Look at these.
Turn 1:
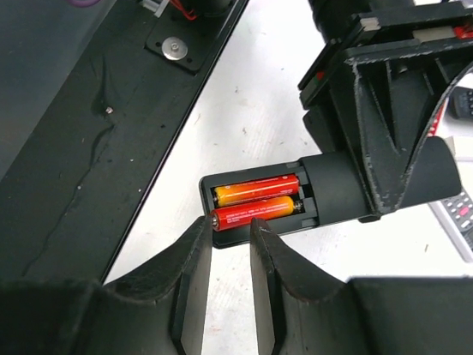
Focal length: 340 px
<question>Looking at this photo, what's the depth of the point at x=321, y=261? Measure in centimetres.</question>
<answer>39.6</answer>
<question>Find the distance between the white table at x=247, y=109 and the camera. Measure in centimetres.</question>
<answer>41.5</answer>
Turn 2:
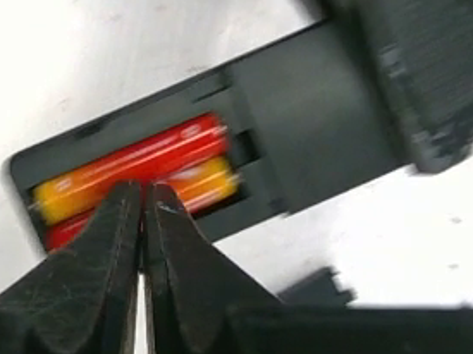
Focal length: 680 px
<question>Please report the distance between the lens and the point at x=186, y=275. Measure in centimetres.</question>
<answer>9.3</answer>
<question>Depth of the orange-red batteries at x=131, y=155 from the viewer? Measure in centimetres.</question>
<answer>14.8</answer>
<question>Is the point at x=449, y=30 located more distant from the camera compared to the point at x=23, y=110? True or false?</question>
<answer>False</answer>
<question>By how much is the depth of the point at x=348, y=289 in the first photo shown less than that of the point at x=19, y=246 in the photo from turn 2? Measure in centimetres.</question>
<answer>28.3</answer>
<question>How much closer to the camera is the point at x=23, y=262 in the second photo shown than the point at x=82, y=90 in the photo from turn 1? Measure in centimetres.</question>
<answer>5.5</answer>
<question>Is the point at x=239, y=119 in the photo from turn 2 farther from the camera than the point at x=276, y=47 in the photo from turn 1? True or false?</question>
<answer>False</answer>
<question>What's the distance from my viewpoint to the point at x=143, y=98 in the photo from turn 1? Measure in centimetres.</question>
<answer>38.8</answer>
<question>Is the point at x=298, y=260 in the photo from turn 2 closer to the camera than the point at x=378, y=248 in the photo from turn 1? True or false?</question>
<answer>True</answer>
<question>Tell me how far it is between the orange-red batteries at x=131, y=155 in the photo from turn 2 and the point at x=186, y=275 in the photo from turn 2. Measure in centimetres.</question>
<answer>6.0</answer>
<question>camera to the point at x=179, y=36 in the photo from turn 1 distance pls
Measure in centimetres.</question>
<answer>40.7</answer>
